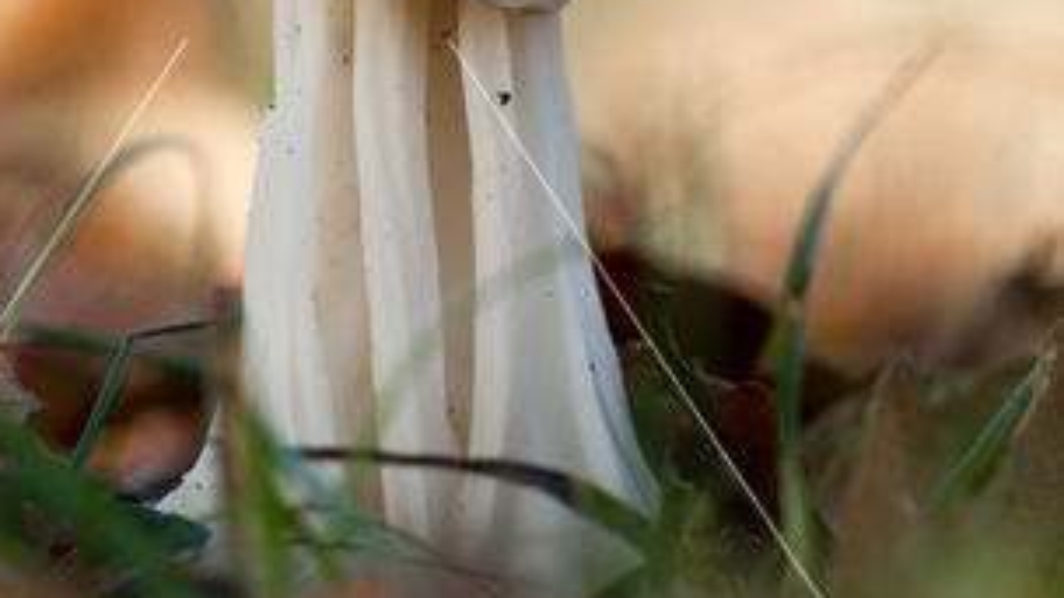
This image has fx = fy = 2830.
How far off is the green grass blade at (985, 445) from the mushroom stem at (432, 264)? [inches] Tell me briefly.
Roughly 1.7 inches.
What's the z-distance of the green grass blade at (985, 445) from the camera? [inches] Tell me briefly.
The camera is 7.4 inches from the green grass blade at (985, 445).
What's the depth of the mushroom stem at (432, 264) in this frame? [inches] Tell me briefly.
Its depth is about 8.3 inches.
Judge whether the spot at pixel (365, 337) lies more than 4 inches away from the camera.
Yes
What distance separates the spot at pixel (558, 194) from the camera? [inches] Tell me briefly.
The depth is 8.4 inches.
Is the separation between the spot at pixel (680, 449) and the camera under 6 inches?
No
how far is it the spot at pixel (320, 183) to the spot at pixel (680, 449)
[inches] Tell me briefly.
approx 1.3 inches
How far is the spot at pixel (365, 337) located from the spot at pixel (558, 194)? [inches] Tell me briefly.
That's roughly 0.7 inches.
